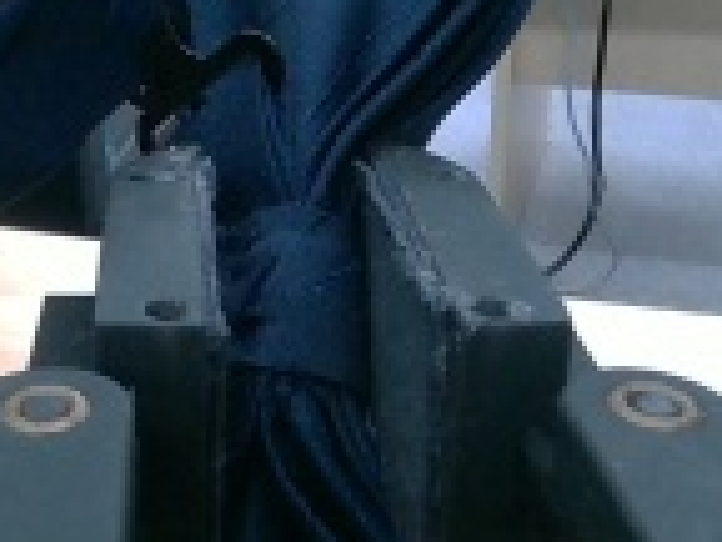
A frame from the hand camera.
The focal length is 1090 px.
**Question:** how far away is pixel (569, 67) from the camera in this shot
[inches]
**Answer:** 58.7 inches

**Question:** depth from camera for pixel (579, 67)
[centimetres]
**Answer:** 148.9 centimetres

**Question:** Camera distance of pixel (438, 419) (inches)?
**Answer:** 3.0 inches

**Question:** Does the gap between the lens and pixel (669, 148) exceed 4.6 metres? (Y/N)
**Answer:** N

